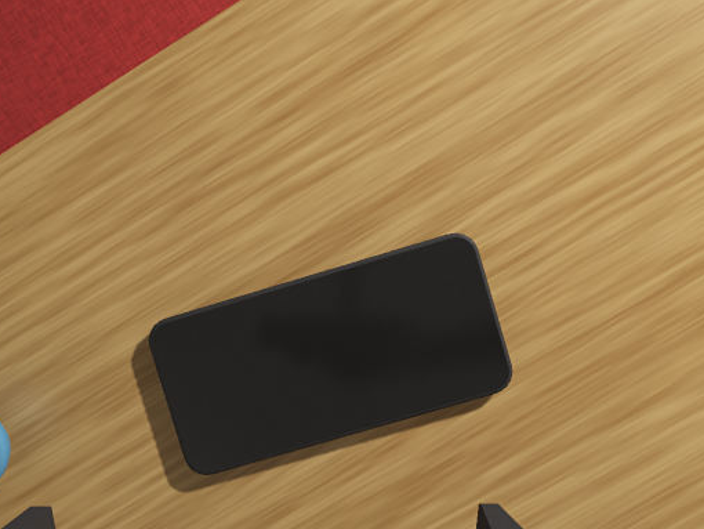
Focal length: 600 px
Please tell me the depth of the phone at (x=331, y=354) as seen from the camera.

About 26.1 centimeters.

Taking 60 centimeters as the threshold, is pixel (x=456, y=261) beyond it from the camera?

No.

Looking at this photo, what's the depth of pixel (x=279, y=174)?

About 26.7 centimeters.

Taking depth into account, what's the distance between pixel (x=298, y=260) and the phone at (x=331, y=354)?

About 4.4 centimeters.

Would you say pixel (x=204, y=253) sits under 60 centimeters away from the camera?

Yes.

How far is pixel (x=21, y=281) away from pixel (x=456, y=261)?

About 19.6 centimeters.

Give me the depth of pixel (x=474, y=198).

About 26.7 centimeters.

